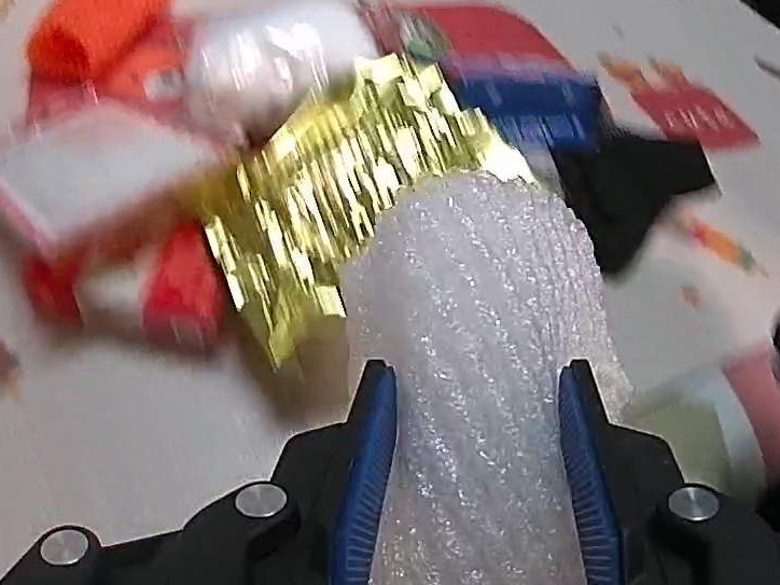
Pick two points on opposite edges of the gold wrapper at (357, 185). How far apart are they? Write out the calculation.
Physical size ≈ 12.3 cm
Edges: (226, 282), (461, 110)
Apparent size = √((461 - 226)² + (282 - 110)²) = 291 px
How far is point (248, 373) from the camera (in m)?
0.251
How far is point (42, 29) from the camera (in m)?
0.327
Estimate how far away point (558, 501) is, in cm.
11.4
